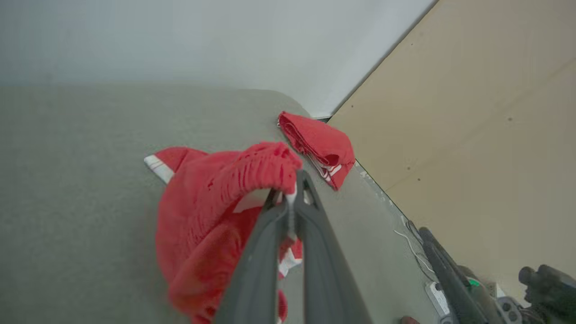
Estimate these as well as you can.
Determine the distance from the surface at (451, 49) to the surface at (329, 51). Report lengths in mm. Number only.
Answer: 672
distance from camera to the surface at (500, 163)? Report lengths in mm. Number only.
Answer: 980
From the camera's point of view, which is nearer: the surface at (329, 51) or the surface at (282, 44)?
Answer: surface at (282, 44)
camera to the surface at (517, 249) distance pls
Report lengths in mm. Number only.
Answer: 972
